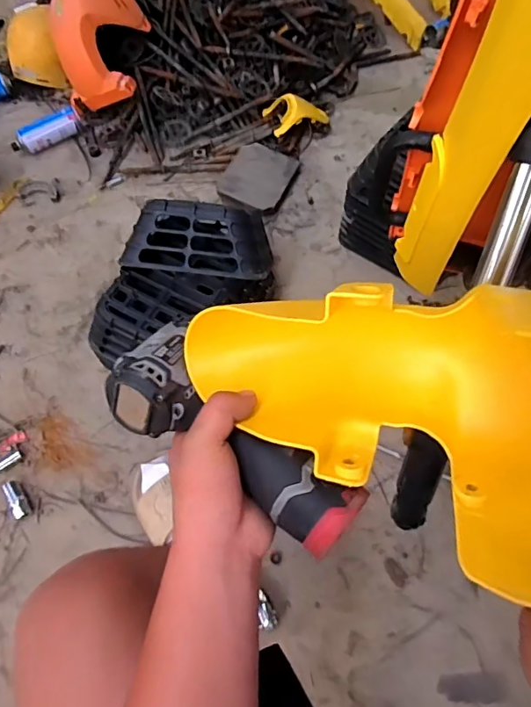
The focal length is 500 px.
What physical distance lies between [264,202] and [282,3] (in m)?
0.676

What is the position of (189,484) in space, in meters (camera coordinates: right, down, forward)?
(-0.048, 0.083, 0.335)

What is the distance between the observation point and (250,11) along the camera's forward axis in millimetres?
1390

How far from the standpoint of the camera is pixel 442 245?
46.0cm

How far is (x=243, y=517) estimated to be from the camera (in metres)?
0.344

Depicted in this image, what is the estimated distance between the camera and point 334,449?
0.357 metres

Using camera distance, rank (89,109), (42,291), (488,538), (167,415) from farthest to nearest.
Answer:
(89,109), (42,291), (167,415), (488,538)

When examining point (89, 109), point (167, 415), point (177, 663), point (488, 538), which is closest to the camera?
point (488, 538)

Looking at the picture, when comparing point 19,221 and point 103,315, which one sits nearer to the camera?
point 103,315

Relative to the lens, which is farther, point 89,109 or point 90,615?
point 89,109

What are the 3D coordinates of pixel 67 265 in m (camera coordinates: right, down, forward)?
(-0.461, -0.208, 1.172)

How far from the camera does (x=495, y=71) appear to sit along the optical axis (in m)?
0.322

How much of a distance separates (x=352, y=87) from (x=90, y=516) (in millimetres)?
1364

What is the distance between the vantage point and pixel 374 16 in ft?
5.257

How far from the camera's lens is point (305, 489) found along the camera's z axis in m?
0.336

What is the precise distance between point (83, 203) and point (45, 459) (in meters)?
0.642

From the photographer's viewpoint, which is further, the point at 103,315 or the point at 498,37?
the point at 103,315

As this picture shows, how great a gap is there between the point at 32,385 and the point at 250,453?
826 mm

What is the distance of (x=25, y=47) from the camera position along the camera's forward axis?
136.6cm

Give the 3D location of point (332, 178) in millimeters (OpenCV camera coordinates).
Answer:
(183, -477, 1320)

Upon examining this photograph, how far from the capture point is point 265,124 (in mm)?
1340

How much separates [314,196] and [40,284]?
2.302 feet

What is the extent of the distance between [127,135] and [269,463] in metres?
1.269
